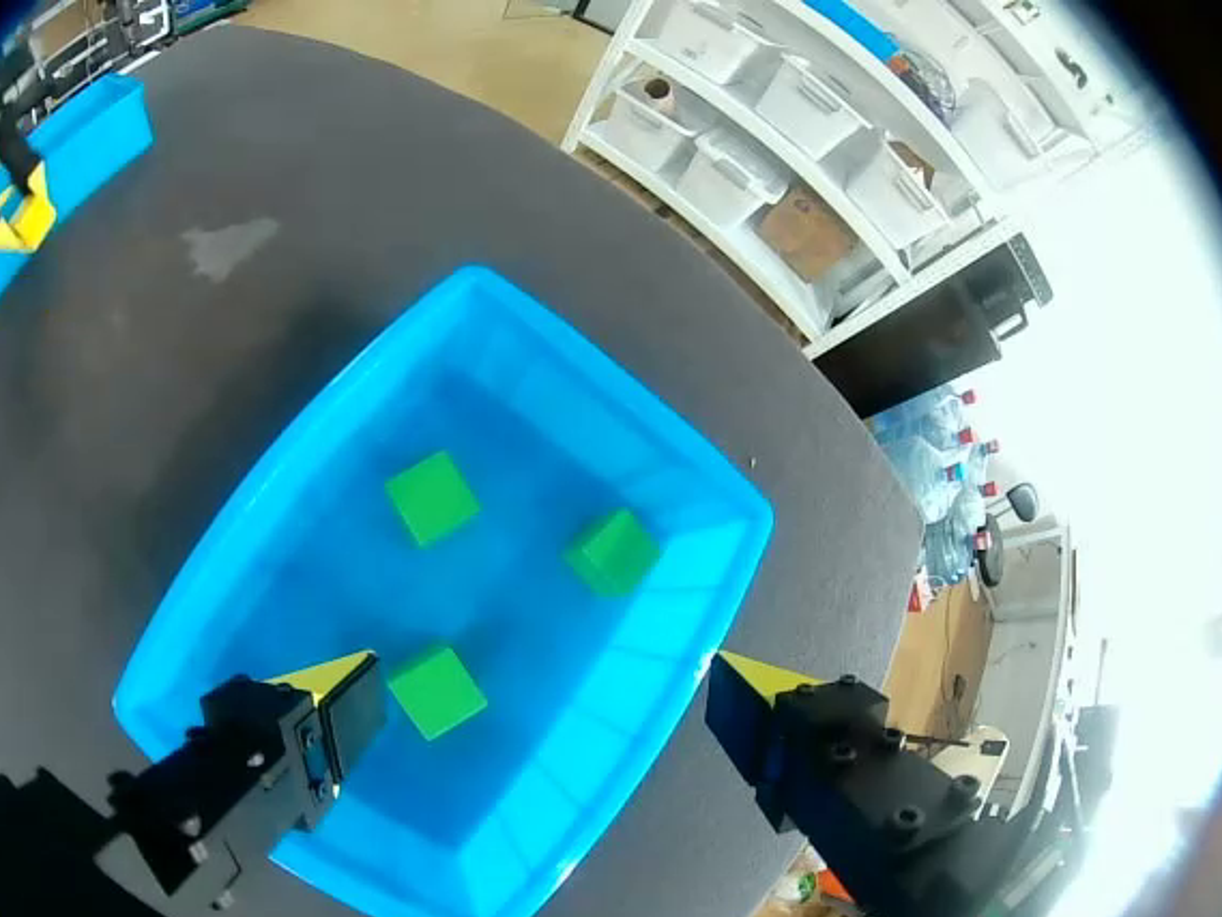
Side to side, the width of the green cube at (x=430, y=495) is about 2.9 cm.
